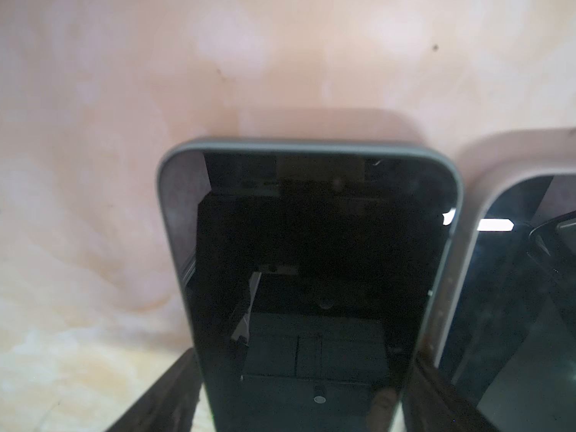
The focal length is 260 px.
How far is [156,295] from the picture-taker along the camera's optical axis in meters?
0.083

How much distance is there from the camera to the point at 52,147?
6.5 cm

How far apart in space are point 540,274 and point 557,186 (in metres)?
0.023

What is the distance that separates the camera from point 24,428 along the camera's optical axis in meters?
0.131

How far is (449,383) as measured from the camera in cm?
7.2

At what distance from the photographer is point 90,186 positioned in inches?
2.72

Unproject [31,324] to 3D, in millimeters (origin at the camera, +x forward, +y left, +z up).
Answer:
(96, 91, -36)

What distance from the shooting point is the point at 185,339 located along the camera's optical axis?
9.1cm

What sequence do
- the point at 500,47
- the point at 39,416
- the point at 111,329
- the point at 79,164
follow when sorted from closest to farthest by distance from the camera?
1. the point at 500,47
2. the point at 79,164
3. the point at 111,329
4. the point at 39,416

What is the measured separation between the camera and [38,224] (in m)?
0.076

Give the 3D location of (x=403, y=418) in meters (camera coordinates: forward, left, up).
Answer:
(0.087, -0.040, -0.066)

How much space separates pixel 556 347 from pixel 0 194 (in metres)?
0.164

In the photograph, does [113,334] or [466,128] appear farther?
[113,334]

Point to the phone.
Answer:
(308, 265)

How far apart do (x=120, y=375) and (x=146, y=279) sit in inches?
2.04

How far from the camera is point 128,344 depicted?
0.095 metres

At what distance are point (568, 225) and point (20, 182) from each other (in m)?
0.137

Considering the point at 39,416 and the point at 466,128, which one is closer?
the point at 466,128
